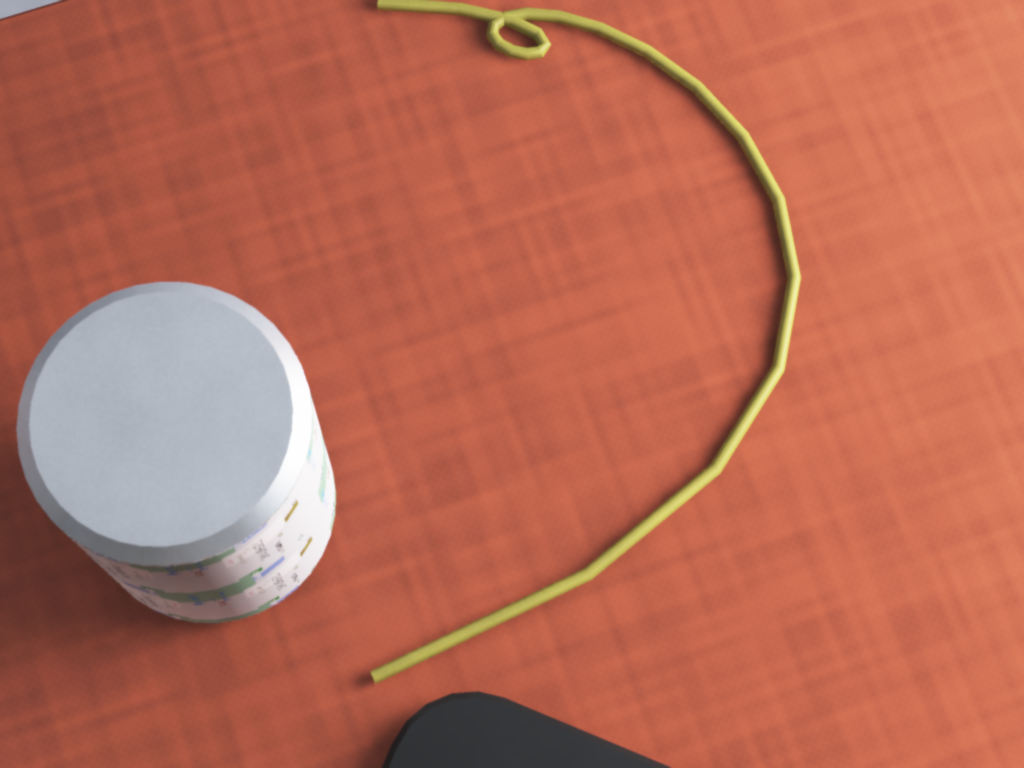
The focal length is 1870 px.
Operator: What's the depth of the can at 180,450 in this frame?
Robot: approximately 0.467 metres
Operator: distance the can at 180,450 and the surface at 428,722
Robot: approximately 0.131 metres
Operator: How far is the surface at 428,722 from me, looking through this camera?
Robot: approximately 0.550 metres
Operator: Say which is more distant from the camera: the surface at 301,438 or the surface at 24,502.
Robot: the surface at 24,502
